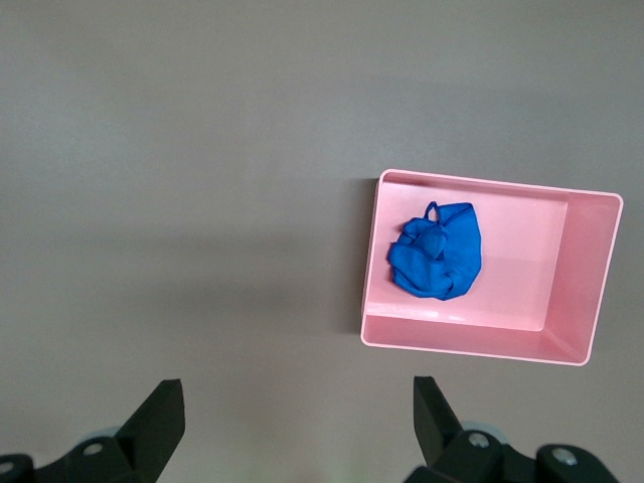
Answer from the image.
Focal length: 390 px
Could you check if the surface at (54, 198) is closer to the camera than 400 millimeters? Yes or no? No
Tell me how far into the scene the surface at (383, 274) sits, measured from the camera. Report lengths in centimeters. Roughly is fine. 63
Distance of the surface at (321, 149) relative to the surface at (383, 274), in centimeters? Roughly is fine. 22
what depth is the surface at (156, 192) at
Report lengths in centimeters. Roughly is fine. 61
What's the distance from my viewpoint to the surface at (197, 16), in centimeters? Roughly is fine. 57
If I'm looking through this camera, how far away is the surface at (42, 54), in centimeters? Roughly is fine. 58
